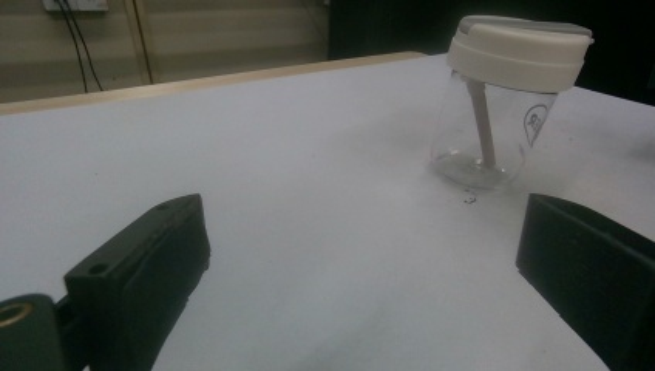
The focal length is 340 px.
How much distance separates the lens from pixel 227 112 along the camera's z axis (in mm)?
343

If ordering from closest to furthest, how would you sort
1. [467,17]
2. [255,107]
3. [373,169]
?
[467,17], [373,169], [255,107]

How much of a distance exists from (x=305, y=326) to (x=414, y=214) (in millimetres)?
114

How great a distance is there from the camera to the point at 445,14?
112.6 cm

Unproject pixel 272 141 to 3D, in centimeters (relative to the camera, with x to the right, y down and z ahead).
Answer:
(-4.9, -4.0, 30.2)

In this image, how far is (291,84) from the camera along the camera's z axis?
428mm

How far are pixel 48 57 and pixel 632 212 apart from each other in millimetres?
1489

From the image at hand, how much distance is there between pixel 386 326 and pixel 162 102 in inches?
12.44

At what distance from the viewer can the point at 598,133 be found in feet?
1.259

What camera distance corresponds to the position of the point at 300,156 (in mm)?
284

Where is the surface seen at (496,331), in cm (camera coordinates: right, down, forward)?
(8.3, 7.2, 16.4)

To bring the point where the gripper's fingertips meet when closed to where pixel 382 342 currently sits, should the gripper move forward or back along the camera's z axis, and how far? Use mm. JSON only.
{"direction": "forward", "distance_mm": 41}

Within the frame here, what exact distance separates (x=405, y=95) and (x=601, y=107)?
283 mm

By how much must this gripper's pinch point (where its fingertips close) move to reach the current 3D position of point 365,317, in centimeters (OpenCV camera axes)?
(0.9, 5.7, 5.1)

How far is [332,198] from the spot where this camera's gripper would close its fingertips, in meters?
0.128

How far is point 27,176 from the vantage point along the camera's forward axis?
0.752 feet

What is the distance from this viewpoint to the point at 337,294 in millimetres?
174

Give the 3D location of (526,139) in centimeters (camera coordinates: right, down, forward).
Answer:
(14.0, -3.2, 23.5)

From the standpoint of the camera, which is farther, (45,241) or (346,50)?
(346,50)

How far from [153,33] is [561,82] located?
1437mm

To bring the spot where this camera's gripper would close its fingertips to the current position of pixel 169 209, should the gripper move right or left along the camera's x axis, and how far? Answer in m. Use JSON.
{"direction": "left", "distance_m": 0.048}

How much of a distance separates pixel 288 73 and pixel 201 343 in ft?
1.508

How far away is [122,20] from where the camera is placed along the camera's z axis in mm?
1188

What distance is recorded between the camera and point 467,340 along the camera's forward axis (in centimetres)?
15.9

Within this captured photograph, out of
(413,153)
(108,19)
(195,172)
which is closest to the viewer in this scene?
(195,172)

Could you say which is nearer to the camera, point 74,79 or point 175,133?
point 175,133

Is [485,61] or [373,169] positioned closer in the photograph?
[485,61]
